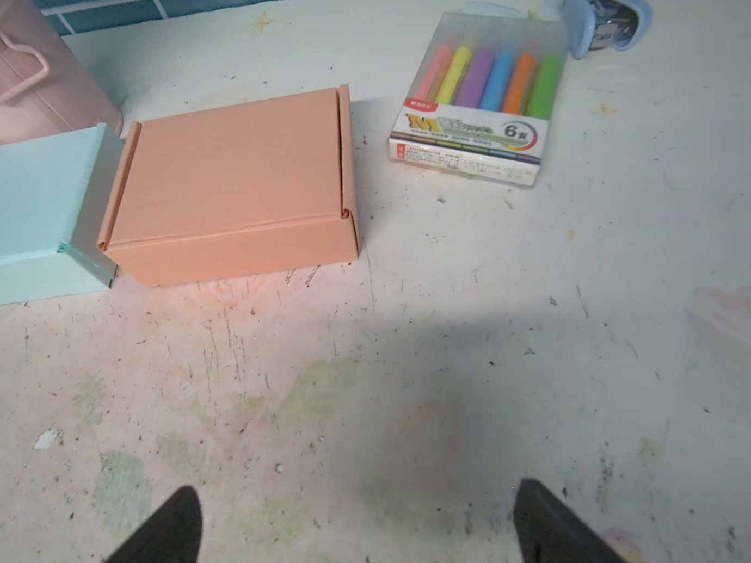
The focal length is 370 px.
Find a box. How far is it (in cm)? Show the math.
Position in the image: (233, 191)
Edges: (108, 208), (353, 172)
Span in pixels = √((353 - 108)² + (208 - 172)²) = 248 px
Actual span ≈ 15.5 cm
Distance = focal length · actual span / span in pixels = 370 · 15.5 / 248 = 23.1 cm
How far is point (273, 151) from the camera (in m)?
0.235
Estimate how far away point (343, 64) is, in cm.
32.8
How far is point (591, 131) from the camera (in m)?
0.256
